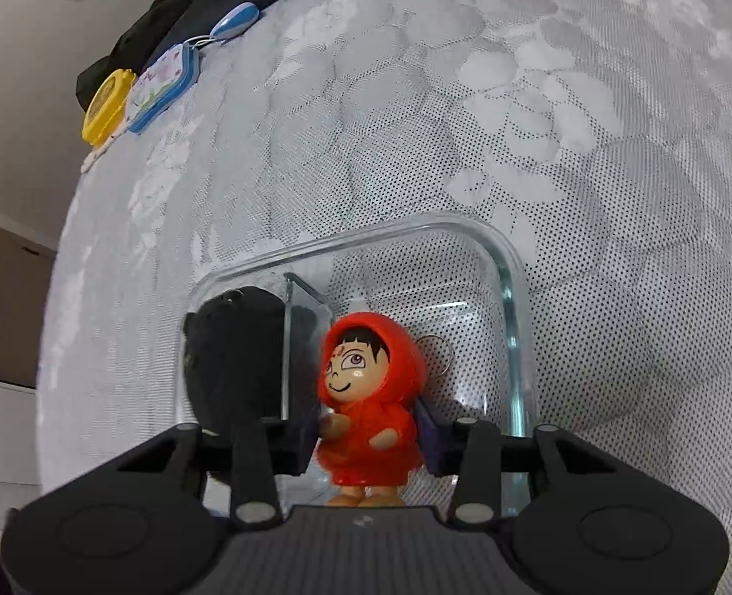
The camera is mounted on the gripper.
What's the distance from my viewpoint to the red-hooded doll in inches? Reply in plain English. The photo places the red-hooded doll at a depth of 5.5 inches.
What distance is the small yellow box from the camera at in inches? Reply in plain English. The camera sees the small yellow box at a depth of 19.8 inches.
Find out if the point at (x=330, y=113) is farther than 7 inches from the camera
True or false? True.
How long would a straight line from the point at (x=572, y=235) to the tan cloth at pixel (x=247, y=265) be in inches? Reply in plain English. This image doesn't seem to have a tan cloth in it.
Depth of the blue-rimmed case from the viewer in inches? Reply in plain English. The estimated depth of the blue-rimmed case from the camera is 16.4 inches.
